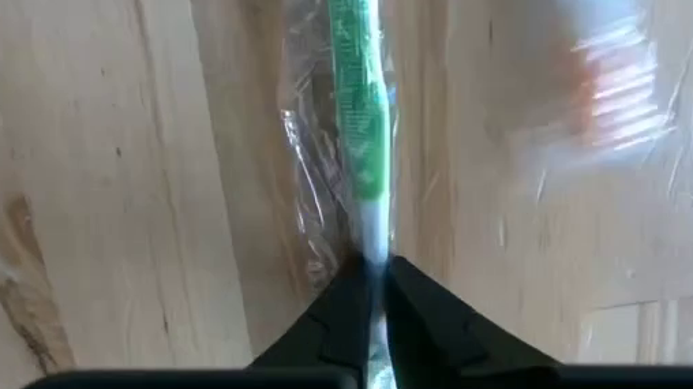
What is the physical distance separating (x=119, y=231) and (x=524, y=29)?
96 mm

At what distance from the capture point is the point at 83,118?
0.087m

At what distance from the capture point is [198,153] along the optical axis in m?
0.091

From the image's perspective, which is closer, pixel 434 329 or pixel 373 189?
pixel 434 329

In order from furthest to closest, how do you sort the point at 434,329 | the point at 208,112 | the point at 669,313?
1. the point at 669,313
2. the point at 208,112
3. the point at 434,329

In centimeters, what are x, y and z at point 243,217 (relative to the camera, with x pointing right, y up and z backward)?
(-2.2, -0.5, -9.6)

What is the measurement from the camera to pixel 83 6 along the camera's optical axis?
0.082 m

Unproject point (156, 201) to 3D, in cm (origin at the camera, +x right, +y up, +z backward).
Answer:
(-4.1, -0.1, -9.3)

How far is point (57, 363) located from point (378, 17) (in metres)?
0.106

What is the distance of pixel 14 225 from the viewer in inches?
3.58

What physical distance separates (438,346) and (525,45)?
6.5cm

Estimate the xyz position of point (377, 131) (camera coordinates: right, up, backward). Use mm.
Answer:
(6, 13, -92)

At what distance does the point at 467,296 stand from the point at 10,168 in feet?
0.342

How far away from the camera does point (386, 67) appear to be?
0.090m

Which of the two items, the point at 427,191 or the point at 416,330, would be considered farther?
the point at 427,191

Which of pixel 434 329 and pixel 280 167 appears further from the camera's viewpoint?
pixel 280 167

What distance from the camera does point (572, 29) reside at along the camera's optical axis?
0.303 feet

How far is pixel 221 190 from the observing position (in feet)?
0.307

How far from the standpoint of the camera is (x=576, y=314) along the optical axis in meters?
0.112

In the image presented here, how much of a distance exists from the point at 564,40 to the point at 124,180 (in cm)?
9.7

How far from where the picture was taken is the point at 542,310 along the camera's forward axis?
0.361 ft

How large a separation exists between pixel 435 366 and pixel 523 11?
72 millimetres

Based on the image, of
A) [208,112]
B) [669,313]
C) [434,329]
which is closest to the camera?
[434,329]
